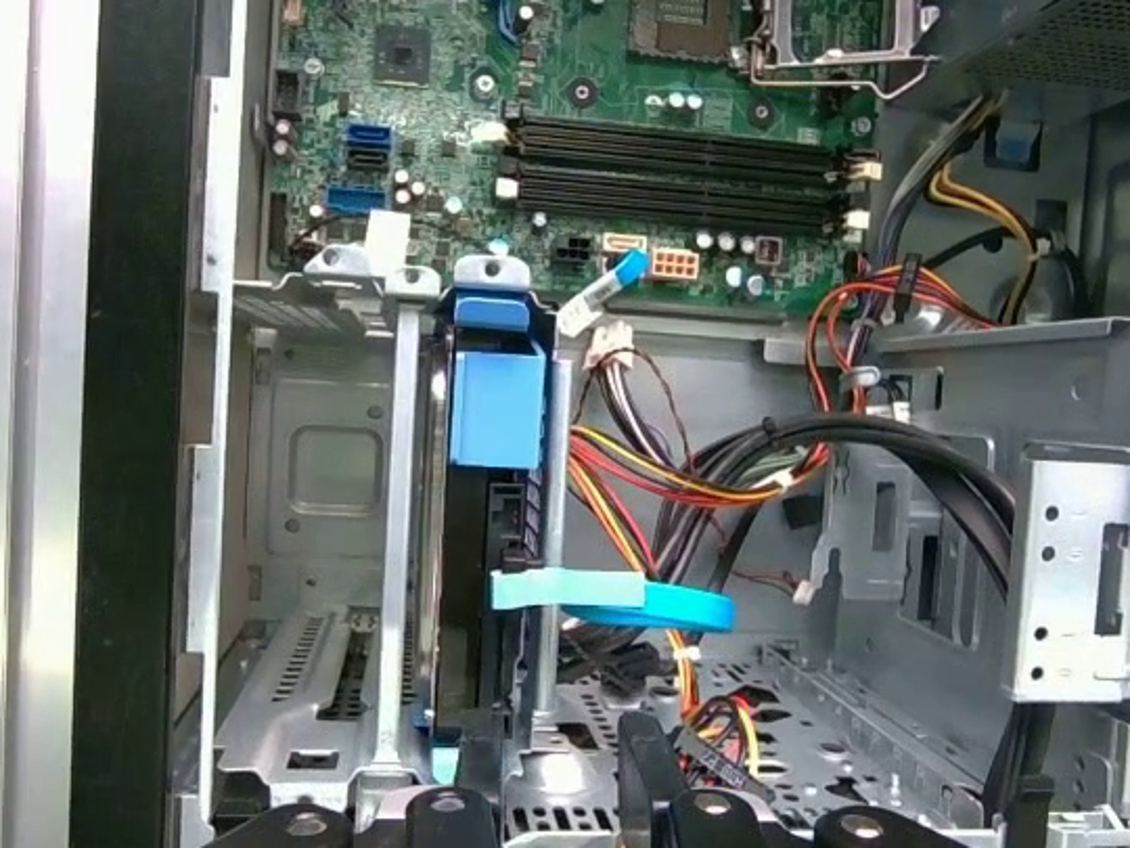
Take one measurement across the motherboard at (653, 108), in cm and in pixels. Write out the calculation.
Actual span ≈ 24.5 cm
Edge pixels: (273, 89), (873, 119)
Apparent span = √((873 − 273)² + (119 − 89)²) = 601 px
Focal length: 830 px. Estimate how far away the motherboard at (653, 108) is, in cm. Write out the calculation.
Depth = focal length × actual span / apparent span = 830 × 24.5 / 601 = 33.8 cm
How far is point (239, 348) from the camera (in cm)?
30.9
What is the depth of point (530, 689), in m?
0.21
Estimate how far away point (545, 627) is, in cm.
20.6
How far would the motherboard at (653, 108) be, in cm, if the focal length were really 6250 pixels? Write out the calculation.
Depth = focal length × actual span / apparent span = 6250 × 24.5 / 601 = 254.8 cm
